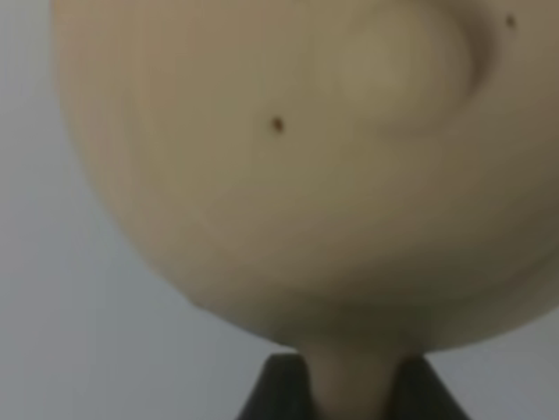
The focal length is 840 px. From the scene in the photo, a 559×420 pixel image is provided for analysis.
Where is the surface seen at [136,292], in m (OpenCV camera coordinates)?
(-0.049, 0.029, 0.299)

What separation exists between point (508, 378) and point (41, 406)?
0.17 metres

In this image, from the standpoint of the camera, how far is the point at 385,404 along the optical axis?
107mm

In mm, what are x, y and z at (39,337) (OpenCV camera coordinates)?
(-84, 45, 309)

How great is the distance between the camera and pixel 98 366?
1.019 ft

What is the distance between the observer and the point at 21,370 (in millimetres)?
315

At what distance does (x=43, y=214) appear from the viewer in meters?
0.29

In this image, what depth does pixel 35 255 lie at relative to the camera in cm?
29.7

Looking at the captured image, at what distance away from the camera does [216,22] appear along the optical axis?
0.332ft

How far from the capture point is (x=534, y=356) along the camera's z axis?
0.30 metres

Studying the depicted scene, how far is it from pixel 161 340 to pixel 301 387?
0.663 ft

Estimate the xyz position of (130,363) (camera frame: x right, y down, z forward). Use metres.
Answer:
(-0.053, 0.054, 0.309)

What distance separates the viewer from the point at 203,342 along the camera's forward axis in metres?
0.30

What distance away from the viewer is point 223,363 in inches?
11.94
